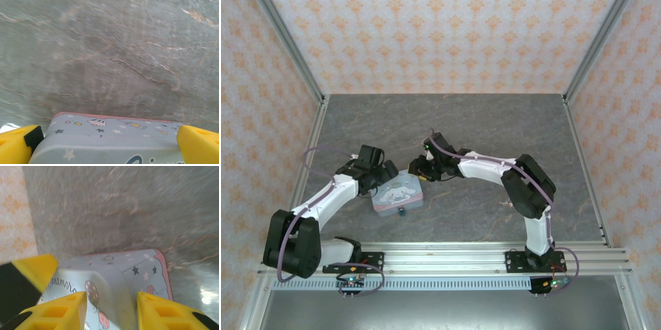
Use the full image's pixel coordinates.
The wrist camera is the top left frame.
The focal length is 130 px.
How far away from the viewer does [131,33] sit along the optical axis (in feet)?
0.511

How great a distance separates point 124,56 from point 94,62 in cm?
3.6

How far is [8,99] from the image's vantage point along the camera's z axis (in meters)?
0.126

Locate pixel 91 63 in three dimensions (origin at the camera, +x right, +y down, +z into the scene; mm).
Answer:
(-18, -20, 145)

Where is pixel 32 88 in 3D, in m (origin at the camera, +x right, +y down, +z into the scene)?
(-0.074, 0.006, 0.131)

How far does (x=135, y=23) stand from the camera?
0.514 feet

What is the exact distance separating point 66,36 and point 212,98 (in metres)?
0.214

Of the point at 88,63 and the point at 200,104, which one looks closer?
the point at 88,63

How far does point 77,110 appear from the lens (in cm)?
14.4

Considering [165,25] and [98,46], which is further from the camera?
[165,25]

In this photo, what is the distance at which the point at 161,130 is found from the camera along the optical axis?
0.127 m

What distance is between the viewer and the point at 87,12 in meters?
0.142

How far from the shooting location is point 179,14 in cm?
17.2

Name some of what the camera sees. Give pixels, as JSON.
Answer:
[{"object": "box", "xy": [112, 137]}]

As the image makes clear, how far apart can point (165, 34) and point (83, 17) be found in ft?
0.334

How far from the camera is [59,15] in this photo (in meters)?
0.134

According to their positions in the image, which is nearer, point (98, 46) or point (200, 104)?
point (98, 46)

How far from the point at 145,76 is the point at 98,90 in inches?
2.33
